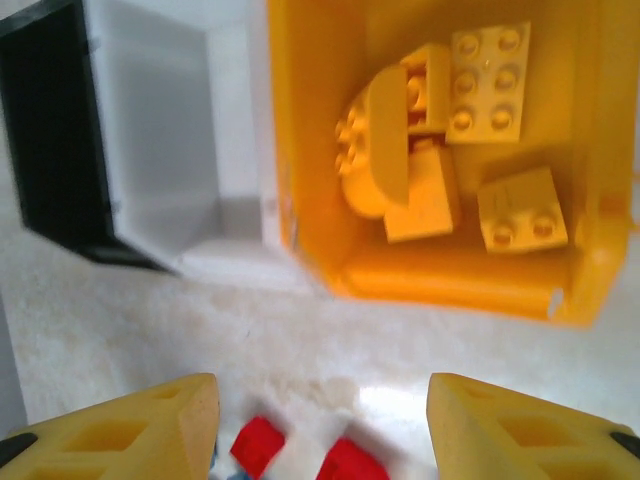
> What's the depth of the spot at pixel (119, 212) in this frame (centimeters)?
22.9 cm
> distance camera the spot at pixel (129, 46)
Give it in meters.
0.223 m
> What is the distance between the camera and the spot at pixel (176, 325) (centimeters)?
34.8 cm
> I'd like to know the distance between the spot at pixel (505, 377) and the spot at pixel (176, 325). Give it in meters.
0.266 m
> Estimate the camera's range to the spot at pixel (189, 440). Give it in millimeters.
74 mm
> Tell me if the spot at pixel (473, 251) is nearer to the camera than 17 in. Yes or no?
yes
